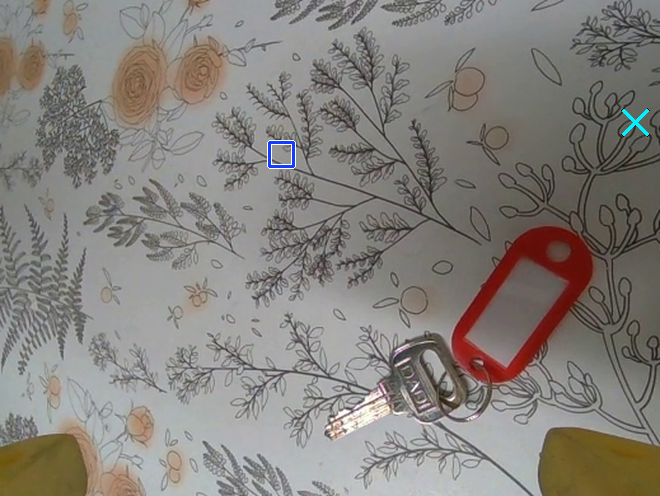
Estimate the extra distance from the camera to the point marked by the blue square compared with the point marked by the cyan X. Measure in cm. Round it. roughly 6 cm
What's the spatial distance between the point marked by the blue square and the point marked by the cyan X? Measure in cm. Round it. roughly 11 cm
